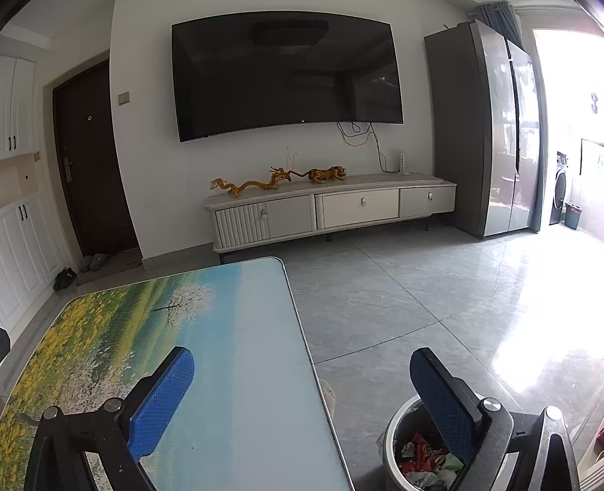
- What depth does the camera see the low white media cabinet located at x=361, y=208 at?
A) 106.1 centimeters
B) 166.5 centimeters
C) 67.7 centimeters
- B
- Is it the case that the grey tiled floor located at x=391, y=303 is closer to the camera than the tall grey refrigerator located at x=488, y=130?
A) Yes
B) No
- A
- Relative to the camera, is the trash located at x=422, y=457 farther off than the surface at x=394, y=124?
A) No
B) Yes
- A
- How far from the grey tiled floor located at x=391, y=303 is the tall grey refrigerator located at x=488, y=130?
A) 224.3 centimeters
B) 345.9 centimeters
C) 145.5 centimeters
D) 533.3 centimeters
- C
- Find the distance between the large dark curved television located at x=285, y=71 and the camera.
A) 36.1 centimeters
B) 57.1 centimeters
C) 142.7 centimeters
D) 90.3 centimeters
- C
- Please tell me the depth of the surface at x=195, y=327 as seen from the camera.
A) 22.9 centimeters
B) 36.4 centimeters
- B
